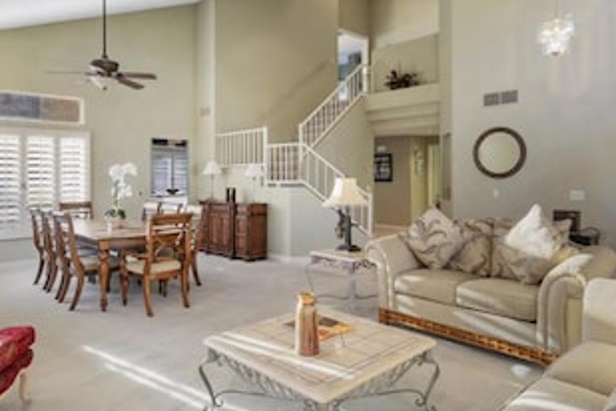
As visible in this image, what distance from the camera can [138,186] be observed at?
8.30 meters

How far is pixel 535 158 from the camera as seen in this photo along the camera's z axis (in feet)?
20.9

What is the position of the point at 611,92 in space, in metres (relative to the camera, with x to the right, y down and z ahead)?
(3.61, -1.38, 5.82)

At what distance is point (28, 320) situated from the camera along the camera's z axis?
451 cm

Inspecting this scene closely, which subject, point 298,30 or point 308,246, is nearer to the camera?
point 308,246

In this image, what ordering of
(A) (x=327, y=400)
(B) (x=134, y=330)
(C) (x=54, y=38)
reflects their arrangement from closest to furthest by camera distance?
(A) (x=327, y=400) < (B) (x=134, y=330) < (C) (x=54, y=38)

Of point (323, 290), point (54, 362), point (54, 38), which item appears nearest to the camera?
point (54, 362)

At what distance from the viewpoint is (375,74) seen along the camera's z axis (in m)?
10.6

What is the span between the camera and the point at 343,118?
896cm

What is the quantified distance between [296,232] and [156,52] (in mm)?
4018

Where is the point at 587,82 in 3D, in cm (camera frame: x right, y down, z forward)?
(342, -154, 597)

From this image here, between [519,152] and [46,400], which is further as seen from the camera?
[519,152]

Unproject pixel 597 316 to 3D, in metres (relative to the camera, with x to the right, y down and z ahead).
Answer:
(1.50, 0.56, 2.64)

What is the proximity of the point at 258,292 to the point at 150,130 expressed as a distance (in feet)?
13.9

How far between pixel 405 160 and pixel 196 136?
17.0 ft

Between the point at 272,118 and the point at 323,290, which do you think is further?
the point at 272,118

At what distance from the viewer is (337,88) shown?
9.57 meters

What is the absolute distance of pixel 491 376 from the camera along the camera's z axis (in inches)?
131

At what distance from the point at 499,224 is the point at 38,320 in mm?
4122

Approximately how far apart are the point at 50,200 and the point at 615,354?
292 inches

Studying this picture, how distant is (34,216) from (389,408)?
15.4 feet

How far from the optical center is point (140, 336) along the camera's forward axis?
4.07 m

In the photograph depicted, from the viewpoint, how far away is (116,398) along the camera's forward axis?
302 centimetres
